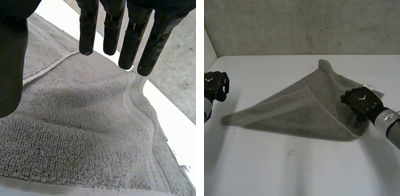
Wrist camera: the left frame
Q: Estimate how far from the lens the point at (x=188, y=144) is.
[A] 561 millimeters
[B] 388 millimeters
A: B
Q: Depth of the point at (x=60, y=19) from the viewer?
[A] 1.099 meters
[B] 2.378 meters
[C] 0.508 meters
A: C
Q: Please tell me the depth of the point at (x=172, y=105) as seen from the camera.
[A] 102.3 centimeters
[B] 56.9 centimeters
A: B
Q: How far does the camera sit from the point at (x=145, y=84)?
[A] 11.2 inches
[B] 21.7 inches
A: B
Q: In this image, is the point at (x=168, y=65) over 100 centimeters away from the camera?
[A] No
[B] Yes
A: A
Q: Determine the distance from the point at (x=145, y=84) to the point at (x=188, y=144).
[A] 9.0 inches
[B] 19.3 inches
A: A
